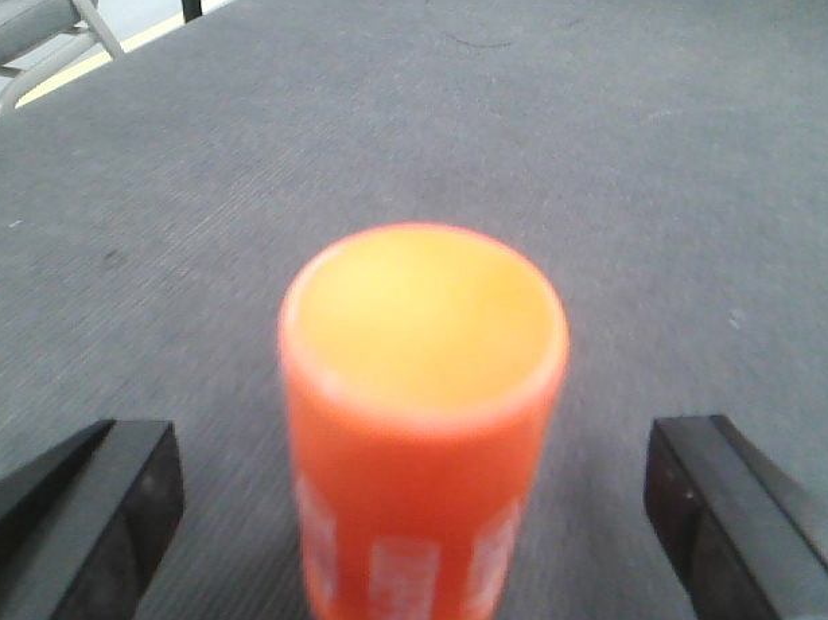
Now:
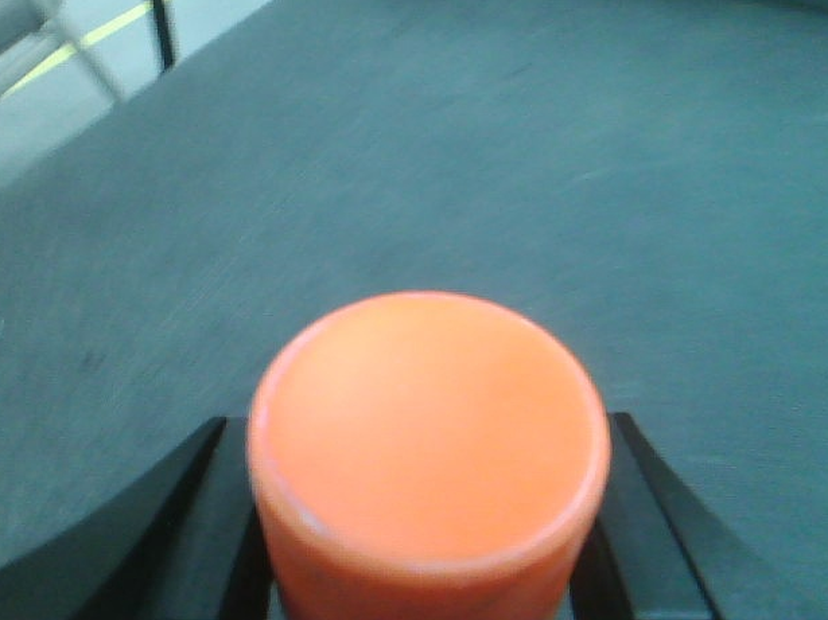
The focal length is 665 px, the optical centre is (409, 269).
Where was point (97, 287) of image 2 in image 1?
[124, 190]
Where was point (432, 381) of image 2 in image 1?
moved
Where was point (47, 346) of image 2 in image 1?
[66, 242]
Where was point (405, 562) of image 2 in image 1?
moved
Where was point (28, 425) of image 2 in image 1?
[39, 316]
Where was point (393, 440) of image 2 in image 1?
moved
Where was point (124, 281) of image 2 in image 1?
[155, 186]
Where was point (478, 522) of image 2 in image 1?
moved
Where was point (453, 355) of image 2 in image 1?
moved
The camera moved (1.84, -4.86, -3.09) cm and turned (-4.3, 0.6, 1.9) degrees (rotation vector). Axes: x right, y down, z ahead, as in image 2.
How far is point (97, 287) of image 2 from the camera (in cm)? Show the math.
Same point in image 1: (124, 190)
Lens distortion: small
With the camera's turn undone = (124, 190) rotated by (4.3, -0.6, -1.9) degrees = (109, 148)
Parallax in y = 148 − 287 = -139 px
Pixels from centre = 148 − 269 = -121 px
Depth = (focal length × move down − pixels from centre × move ahead) / parallax = (665 × (-4.86) − (-121) × (-3.09)) / (-139) = (-3231.9 − 373.89) / (-139) = -3605.79 / (-139) = 25.9 cm
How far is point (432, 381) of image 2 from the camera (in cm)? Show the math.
Same point in image 1: it moved, so can't triangulate
Depth by eye ≈ 8.9 cm
